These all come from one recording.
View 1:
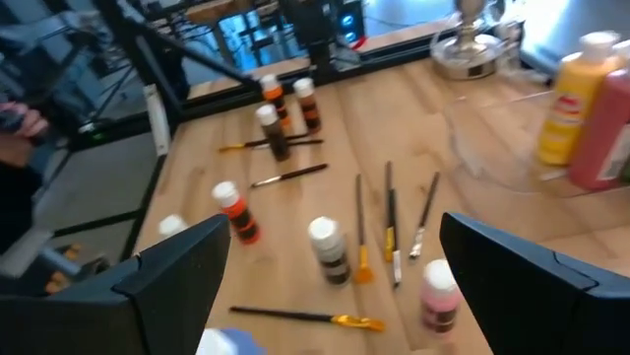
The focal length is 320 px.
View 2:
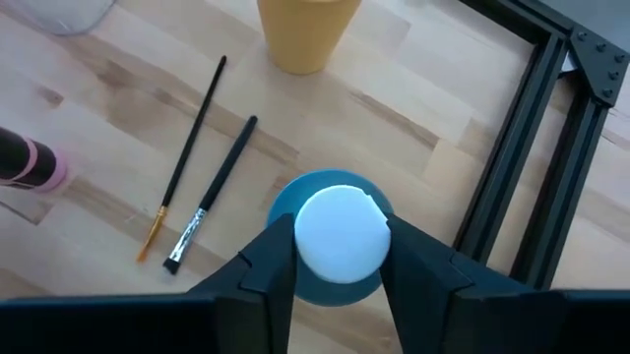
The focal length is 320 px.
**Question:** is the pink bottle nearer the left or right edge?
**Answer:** left

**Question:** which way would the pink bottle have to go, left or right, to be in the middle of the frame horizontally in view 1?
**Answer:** left

